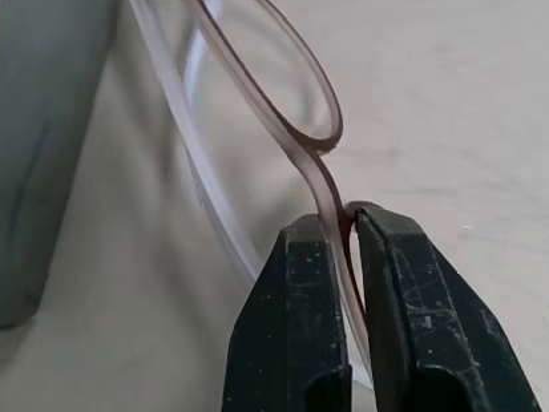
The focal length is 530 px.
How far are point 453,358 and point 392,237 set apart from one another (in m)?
0.024

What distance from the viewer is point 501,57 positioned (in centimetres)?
13.5

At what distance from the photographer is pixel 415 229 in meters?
0.087

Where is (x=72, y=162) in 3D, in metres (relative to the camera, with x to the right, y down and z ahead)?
(-0.055, -0.012, 0.144)

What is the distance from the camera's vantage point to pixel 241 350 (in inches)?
2.61

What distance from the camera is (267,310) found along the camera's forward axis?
0.071 m

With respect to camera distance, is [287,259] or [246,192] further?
[246,192]

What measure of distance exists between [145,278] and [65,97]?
0.052 metres

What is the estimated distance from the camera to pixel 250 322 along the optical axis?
2.76 inches

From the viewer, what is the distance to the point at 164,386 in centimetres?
13.8

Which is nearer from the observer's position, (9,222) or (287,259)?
(287,259)

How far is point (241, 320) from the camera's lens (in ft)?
0.232

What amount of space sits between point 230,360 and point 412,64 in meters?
0.101

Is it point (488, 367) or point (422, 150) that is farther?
point (422, 150)

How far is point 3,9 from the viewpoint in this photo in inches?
4.80

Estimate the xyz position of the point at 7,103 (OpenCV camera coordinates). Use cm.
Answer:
(-6.4, -2.5, 12.5)

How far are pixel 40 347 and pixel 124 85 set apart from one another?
0.074m

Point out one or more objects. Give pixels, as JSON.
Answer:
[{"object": "glasses", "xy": [259, 73]}]
